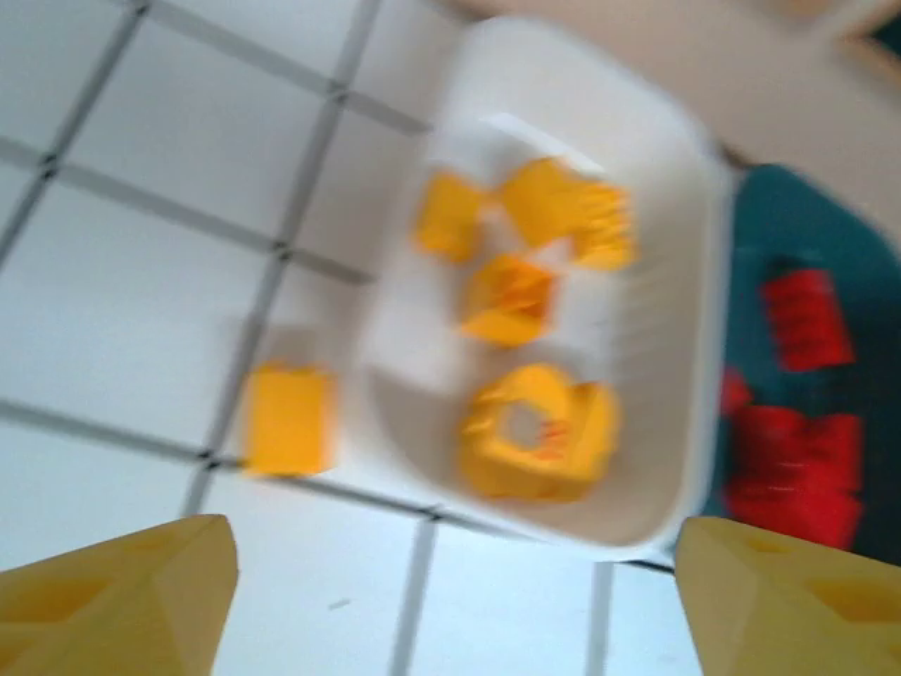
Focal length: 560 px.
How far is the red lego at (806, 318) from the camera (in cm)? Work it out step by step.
Actual size ≈ 6.4 cm
Opposite edges: (794, 272), (819, 366)
Apparent size = √((819 - 794)² + (366 - 272)²) = 97 px
Depth = focal length · actual size / apparent size = 560 · 6.4 / 97 = 36.9 cm
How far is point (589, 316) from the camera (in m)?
0.320
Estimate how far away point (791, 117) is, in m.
0.370
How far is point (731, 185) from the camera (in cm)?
40.4
